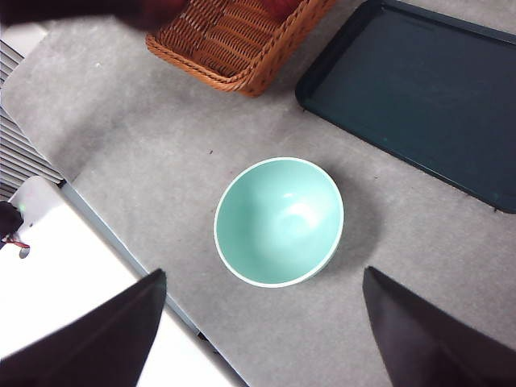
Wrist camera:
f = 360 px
Aiming the tool tip at the flat black tray at pixel 419,89 without moving forward requires 6.2 inches right and 1.4 inches up.
In the pointing direction, the distance still to close between the jaws and the flat black tray at pixel 419,89 is 11.0 inches.
